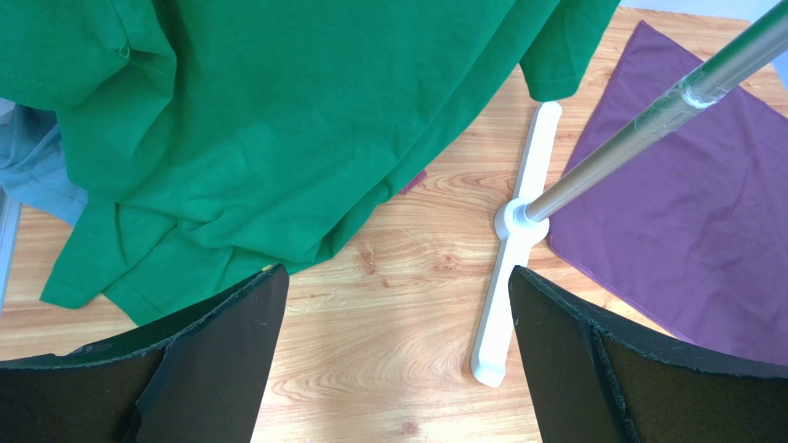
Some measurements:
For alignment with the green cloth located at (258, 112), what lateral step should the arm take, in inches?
left by 4.4in

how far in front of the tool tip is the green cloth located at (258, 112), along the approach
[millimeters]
187mm

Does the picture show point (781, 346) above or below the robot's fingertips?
below

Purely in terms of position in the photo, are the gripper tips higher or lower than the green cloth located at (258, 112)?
lower

